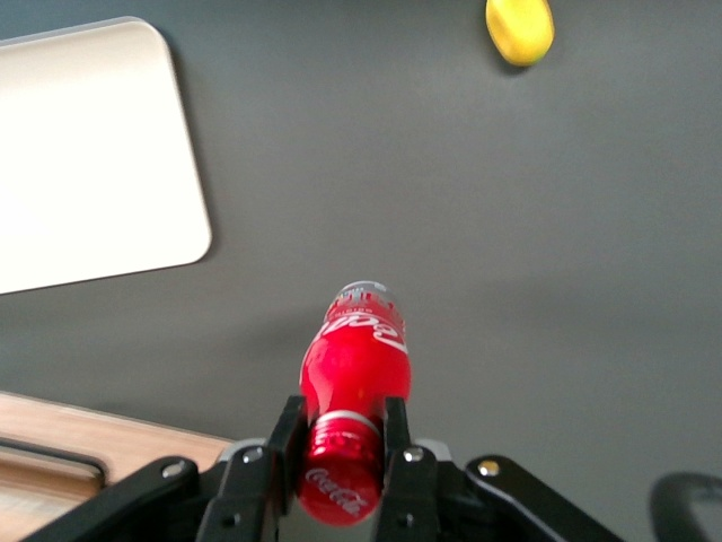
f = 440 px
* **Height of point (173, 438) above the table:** 2.8 centimeters
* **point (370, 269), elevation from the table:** 0.0 centimeters
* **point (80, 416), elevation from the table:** 2.0 centimeters
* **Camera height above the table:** 50.7 centimeters
